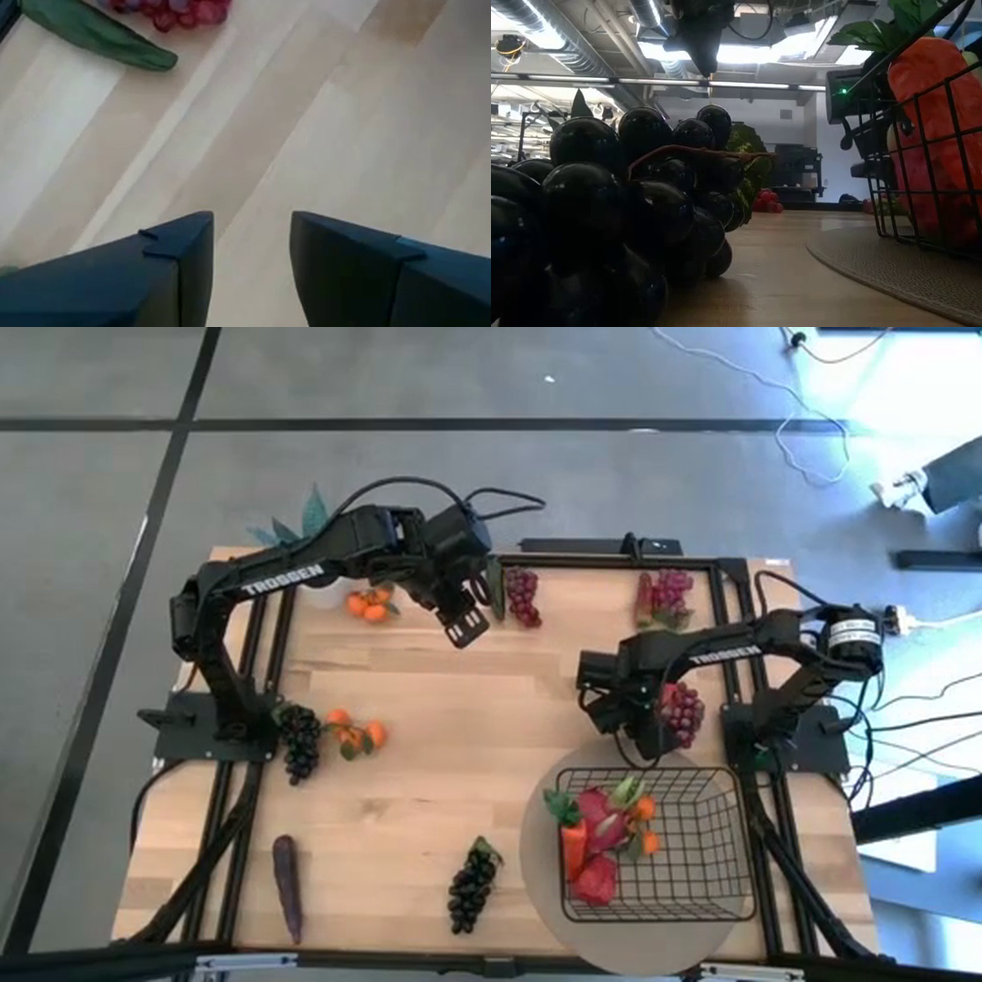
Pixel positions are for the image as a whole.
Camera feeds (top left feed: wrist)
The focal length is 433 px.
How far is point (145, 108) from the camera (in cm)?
35.2
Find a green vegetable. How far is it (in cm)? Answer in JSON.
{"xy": [99, 27], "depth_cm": 33.4}
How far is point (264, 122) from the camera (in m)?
0.35
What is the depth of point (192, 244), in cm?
7.2
